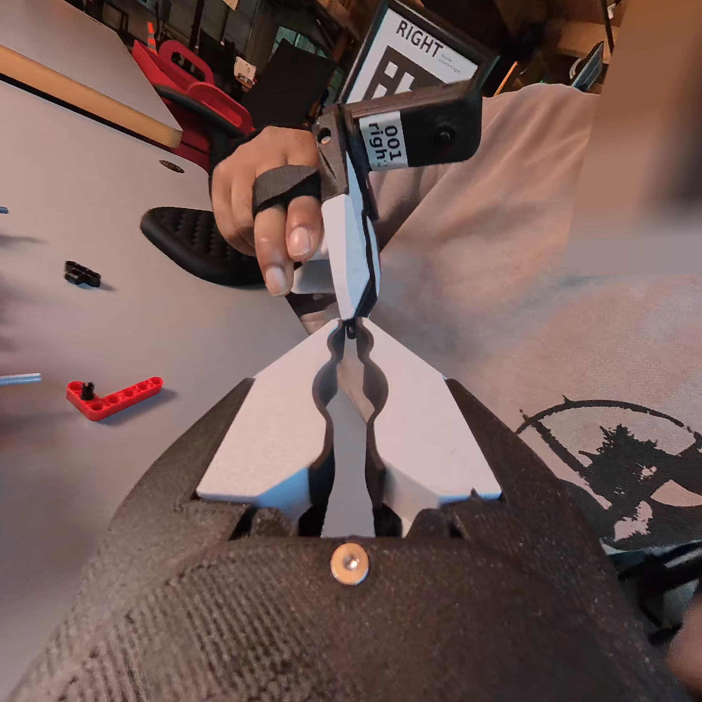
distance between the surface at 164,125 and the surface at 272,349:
49.9 cm
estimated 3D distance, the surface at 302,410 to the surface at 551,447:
20.0 cm
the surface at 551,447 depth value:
21.0 cm
